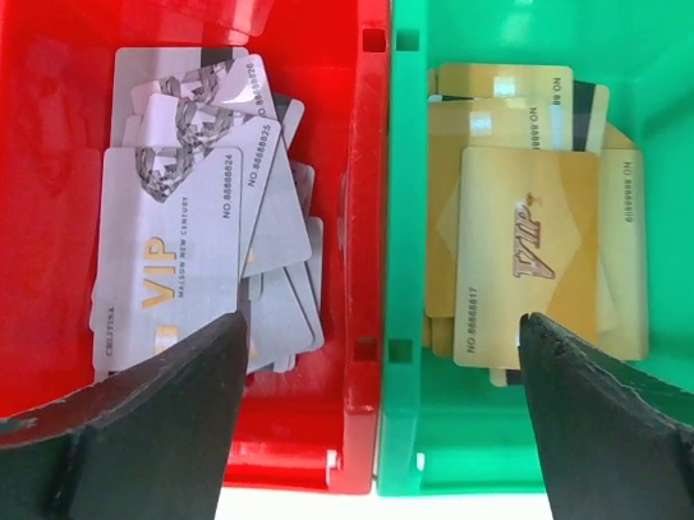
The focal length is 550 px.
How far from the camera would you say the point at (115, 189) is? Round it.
Approximately 0.22 meters.
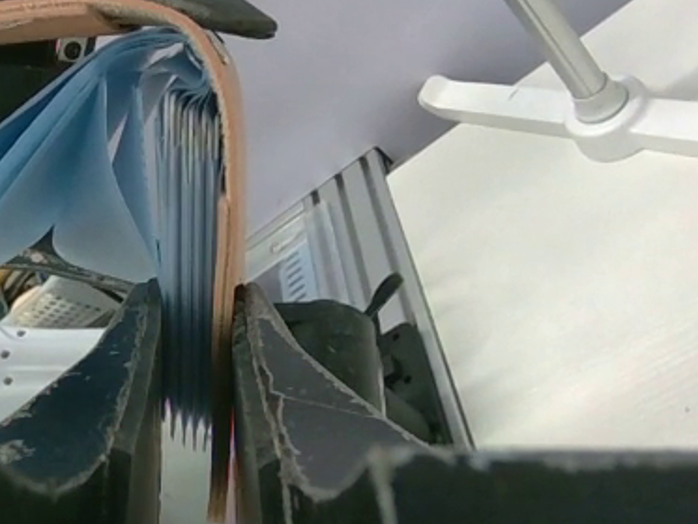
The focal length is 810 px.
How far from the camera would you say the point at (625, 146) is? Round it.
Approximately 0.58 meters.
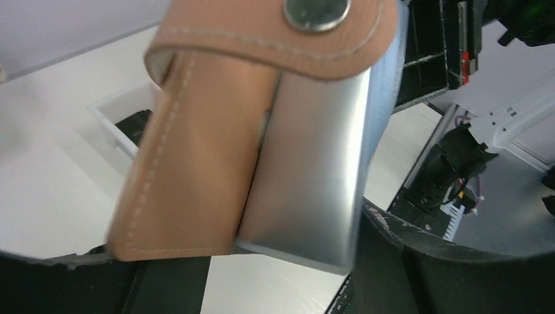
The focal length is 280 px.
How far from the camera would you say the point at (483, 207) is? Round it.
Approximately 0.61 meters.
